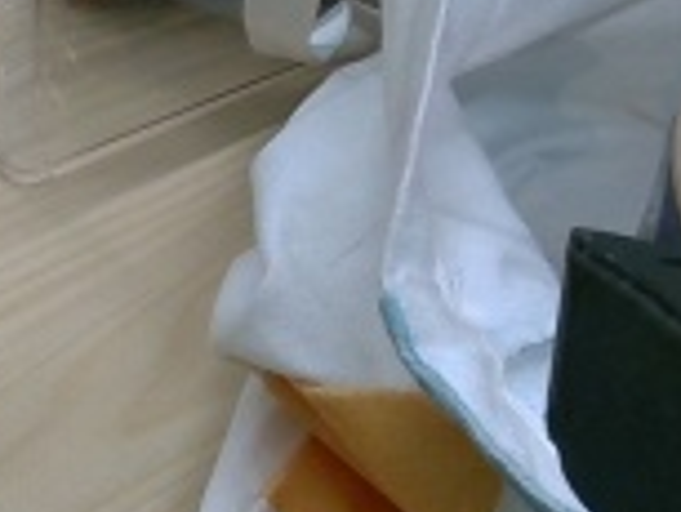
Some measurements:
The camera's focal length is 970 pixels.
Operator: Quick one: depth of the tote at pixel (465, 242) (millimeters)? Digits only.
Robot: 187
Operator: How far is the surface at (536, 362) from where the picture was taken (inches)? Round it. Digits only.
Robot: 7
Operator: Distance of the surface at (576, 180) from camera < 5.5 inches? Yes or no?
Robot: no
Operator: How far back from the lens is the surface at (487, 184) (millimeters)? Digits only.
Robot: 212
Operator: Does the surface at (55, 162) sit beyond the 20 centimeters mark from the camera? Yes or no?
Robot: yes
